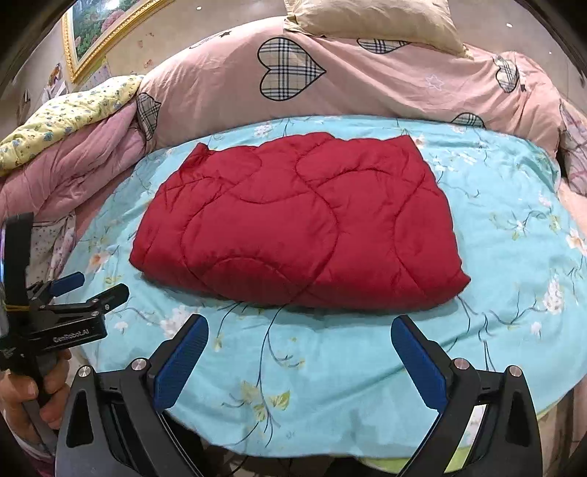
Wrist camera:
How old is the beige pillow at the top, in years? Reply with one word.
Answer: Unknown
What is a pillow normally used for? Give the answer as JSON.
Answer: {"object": "pillow", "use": "supporting the head while resting or sleeping"}
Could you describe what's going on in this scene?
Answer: A bed is covered with a light blue sheet decorated with flowers and branches, and a red quilted pillow lies in the middle of it. Pink bedding with heart patches is bunched along the back, with a beige pillow on top. Two black gripper fingers with blue pads reach in from the bottom, and a hand holds a black device at the left edge.
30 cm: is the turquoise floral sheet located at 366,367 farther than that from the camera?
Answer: no
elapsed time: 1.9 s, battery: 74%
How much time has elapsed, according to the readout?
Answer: The elapsed time is 1.9 s.
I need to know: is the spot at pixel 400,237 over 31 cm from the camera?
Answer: no
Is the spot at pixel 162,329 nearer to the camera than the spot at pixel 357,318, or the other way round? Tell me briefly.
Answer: It looks like the spot at pixel 357,318 is nearer.
